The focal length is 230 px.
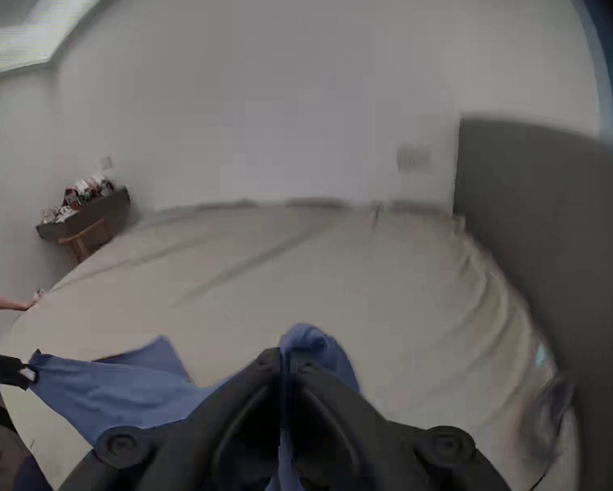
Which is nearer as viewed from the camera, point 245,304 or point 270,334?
point 270,334

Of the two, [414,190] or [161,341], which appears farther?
[414,190]

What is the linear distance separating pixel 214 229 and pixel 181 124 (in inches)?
28.46

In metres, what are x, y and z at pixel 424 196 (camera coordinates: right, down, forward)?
(0.650, -0.272, 1.146)

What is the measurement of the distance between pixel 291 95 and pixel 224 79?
400mm

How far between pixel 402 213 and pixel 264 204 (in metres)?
0.78

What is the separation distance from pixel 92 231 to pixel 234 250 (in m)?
1.22

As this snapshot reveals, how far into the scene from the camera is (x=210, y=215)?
1317mm

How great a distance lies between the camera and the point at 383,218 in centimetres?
110.5

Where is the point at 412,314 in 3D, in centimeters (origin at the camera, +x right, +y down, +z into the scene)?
(28.0, 17.5, 54.7)

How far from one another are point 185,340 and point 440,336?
0.63 m

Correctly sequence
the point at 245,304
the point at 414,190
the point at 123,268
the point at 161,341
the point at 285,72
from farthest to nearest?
the point at 414,190 > the point at 285,72 > the point at 123,268 > the point at 245,304 > the point at 161,341

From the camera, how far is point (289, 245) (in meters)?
0.91

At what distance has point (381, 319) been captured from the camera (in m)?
0.54

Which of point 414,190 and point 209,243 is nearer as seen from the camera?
point 209,243

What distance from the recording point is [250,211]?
4.291 ft

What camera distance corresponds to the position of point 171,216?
55.27 inches

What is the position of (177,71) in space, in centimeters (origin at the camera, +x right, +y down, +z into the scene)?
(-73.4, -106.4, 97.1)

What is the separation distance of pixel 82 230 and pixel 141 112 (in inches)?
35.59

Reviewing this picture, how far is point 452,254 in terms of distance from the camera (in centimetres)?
77.7

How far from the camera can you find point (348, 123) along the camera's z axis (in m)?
1.04

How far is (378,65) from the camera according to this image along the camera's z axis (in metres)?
0.86

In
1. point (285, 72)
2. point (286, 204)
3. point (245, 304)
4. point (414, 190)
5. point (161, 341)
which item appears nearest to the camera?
point (161, 341)
